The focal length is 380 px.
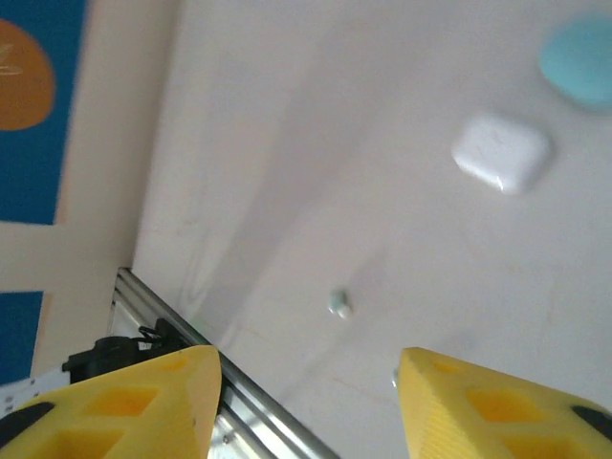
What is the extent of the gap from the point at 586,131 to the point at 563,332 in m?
0.131

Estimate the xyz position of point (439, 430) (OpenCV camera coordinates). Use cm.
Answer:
(2.4, 3.6, 6.7)

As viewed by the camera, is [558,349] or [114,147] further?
[114,147]

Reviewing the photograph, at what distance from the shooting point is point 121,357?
46.2 centimetres

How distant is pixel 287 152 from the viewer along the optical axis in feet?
1.442

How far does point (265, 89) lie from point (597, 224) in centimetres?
38.1

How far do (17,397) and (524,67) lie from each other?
1.925ft

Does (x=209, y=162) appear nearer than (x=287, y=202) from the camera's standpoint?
No

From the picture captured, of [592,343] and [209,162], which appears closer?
[592,343]

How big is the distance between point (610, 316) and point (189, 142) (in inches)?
22.18

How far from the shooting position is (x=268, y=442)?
1.386 feet

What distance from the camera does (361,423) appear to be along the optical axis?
34.0 centimetres

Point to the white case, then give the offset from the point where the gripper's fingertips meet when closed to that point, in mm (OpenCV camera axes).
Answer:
(502, 151), offset (135, -87, 162)

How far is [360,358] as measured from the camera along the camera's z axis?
347 mm

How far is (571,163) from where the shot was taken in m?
0.245

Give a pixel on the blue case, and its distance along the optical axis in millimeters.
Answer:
(578, 59), 226 millimeters

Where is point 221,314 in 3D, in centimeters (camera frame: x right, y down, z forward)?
(-11.1, 11.4, 50.4)

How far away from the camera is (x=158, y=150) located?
682 millimetres

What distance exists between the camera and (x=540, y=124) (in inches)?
10.21
